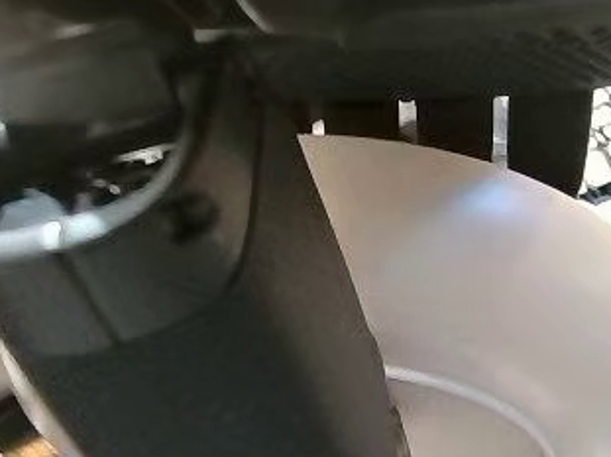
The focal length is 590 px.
Work out how far the surface at <340, 85> is from the camera's viewpoint.
around 3.1 inches
Is the surface at <423, 379> nearer than 6 inches to the camera or not? (yes/no)
yes
Please tell me the depth of the surface at <519, 418> as seen from the camera.
around 3.9 inches
Which has more distance from the camera: the surface at <63, 373> or the surface at <384, 328>?
the surface at <384, 328>
Is the surface at <405, 212> less than 6 inches from the camera? (yes/no)
yes
Depth of the surface at <407, 203> from the viewer?
around 3.9 inches
how far is it the surface at <519, 418> to the surface at <407, 203>
around 1.7 inches
How far is the surface at <405, 212> to the surface at <63, 373>?
around 2.3 inches
